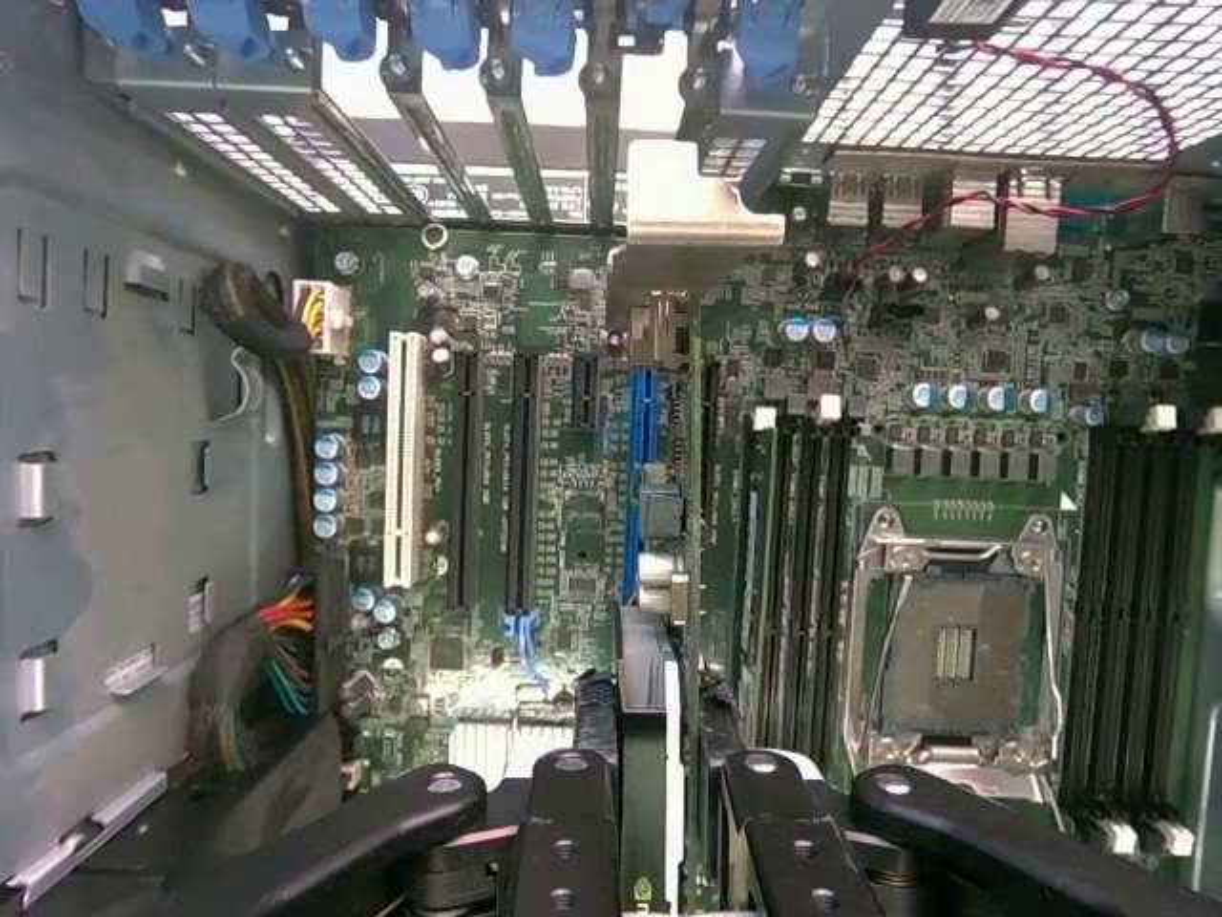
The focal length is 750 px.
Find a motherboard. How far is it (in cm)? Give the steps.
Location: (930, 459)
Opposite edges: (319, 510), (1201, 548)
Apparent size = √((1201 − 319)² + (548 − 510)²) = 883 px
Physical size ≈ 31.4 cm
Distance from the camera = focal length × physical size ÷ apparent size = 750 × 31.4 ÷ 883 = 26.7 cm
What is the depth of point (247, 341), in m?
0.20
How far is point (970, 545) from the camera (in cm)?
26.4
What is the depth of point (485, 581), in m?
0.27
